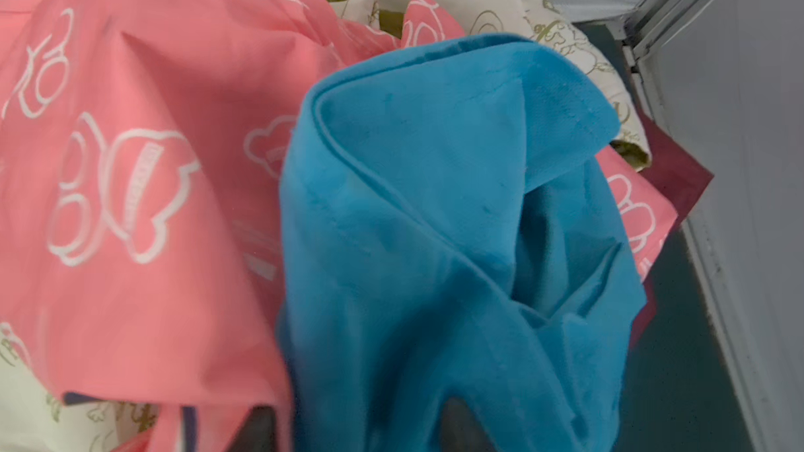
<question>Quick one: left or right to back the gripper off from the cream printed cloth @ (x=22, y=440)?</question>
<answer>right</answer>
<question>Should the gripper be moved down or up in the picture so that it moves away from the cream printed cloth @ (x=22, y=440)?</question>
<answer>up</answer>
